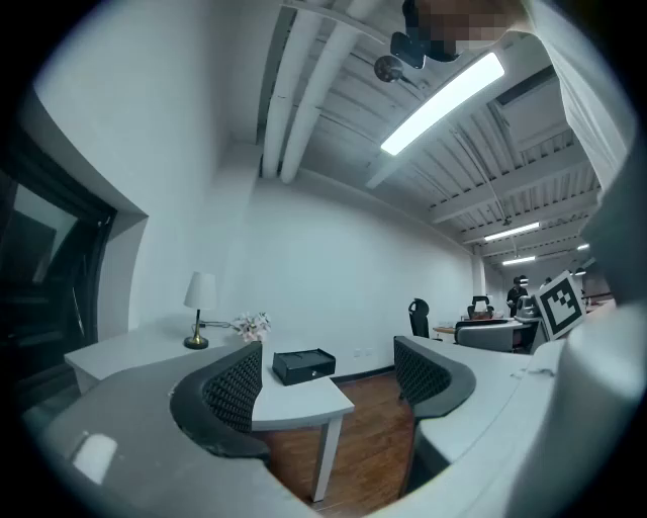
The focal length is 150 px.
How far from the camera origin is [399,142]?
1.022 m

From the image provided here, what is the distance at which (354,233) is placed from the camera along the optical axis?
1919mm

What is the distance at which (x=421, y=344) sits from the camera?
70 millimetres

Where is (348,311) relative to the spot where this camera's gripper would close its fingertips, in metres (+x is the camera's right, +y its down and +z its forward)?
(0.257, 0.558, 1.617)

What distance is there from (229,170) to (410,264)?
8.832 ft

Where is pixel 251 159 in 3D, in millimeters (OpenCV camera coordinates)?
(-795, -1068, 1363)

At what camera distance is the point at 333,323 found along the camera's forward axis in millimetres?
1637

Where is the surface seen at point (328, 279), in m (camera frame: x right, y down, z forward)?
(0.027, 0.232, 1.697)

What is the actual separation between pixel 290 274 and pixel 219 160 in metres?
1.395

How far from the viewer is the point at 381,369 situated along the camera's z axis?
70.21 inches

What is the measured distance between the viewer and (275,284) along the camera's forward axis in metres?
1.487

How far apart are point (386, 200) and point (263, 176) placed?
1.721m

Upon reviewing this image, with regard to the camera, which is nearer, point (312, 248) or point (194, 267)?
point (194, 267)

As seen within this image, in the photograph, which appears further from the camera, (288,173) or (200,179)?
(288,173)

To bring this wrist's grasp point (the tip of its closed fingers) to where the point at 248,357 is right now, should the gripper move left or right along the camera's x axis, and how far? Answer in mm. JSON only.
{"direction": "left", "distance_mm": 50}

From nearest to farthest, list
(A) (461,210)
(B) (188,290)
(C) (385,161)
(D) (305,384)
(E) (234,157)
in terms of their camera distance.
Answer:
(D) (305,384) < (B) (188,290) < (E) (234,157) < (C) (385,161) < (A) (461,210)

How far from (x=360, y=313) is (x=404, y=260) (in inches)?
43.18

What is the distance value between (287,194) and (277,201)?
154 millimetres

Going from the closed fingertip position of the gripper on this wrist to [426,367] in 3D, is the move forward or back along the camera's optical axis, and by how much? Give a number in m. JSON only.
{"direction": "back", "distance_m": 0.055}

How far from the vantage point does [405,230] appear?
2.303m

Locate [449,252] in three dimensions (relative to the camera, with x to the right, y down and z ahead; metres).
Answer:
(2.714, -0.148, 2.811)

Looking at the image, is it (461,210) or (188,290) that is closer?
(188,290)

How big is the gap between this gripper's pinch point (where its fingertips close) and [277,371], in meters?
0.602

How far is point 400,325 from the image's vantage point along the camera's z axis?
1.988 metres

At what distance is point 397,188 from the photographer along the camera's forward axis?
7.411ft

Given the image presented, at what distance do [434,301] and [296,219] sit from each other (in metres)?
2.676

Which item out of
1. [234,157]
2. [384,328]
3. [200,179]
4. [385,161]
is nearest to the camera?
[200,179]
